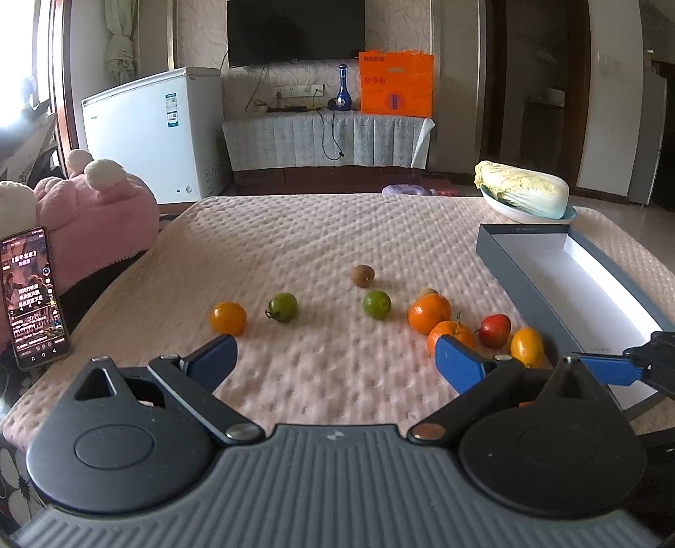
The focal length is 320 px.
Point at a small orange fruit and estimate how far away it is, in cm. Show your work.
Position in the image: (432, 309)
Edge pixels: (410, 325), (447, 300)
Size in the image = √((447 − 410)² + (325 − 300)²) = 45 px
Real size ≈ 4.0 cm
Depth = focal length × real size / size in the image = 320 × 4.0 / 45 = 28.4 cm
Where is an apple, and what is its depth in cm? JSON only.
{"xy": [495, 328], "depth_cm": 24.6}
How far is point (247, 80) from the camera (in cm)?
185.6
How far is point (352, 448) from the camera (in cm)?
5.5
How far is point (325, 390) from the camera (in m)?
0.229
